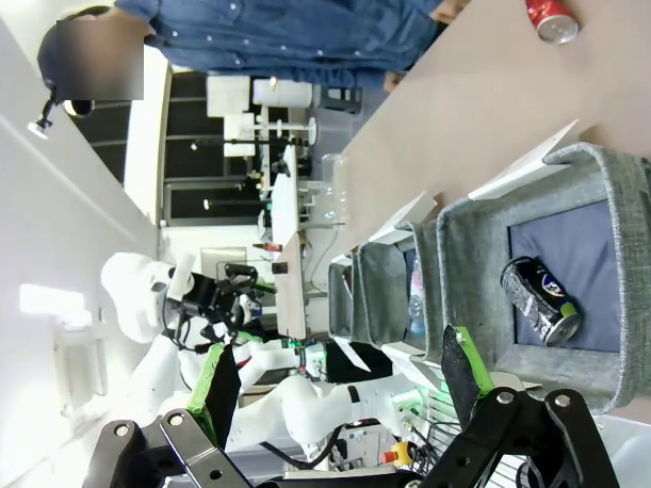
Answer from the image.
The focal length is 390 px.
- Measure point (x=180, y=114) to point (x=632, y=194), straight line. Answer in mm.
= 5837
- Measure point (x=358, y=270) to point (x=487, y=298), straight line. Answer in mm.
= 363
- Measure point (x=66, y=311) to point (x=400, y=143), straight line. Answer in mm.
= 2864
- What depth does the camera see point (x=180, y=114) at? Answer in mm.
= 5232
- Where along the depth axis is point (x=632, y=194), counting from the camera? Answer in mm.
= 226
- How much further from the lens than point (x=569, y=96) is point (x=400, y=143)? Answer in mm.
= 449
